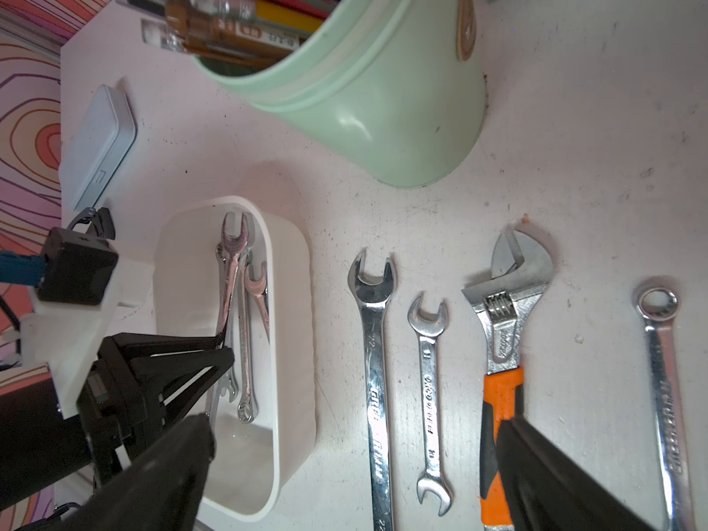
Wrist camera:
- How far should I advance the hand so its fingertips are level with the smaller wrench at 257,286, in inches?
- approx. 8.3 inches
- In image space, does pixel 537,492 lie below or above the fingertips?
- below
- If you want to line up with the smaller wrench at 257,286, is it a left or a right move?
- left
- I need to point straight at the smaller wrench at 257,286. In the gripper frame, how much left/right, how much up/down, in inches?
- left: 4.4 inches, down: 2.8 inches
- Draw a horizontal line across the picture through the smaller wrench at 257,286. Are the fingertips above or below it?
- below
